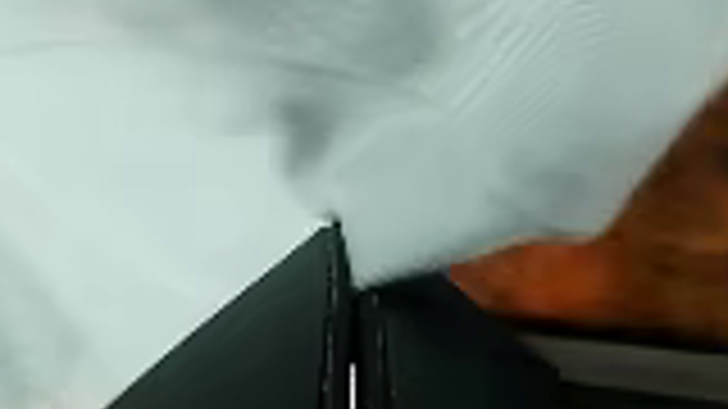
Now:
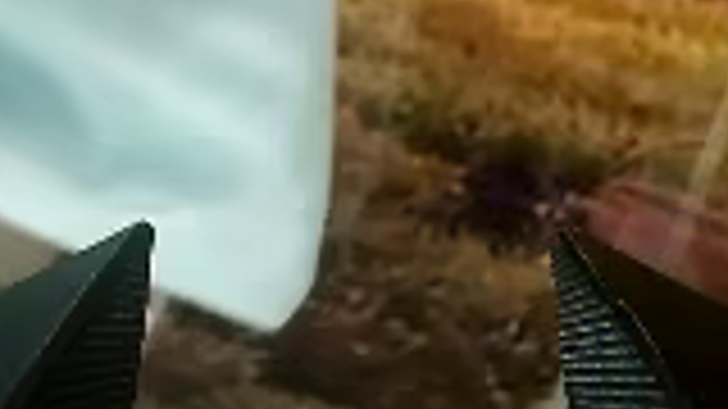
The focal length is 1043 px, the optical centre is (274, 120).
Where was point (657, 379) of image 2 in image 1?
on the gripper
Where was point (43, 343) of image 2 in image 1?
on the gripper
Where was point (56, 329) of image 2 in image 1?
on the gripper
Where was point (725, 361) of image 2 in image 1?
on the gripper
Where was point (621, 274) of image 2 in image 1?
on the gripper
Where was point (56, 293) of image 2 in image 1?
on the gripper
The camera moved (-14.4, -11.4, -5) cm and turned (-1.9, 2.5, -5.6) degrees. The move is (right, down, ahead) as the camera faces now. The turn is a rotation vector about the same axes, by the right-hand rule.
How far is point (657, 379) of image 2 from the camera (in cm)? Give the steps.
Match in image 1: it moves with the camera, so can't triangulate
Depth by eye ~ 13.8 cm
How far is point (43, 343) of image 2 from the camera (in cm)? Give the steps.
Match in image 1: it moves with the camera, so can't triangulate
Depth by eye ~ 13.3 cm
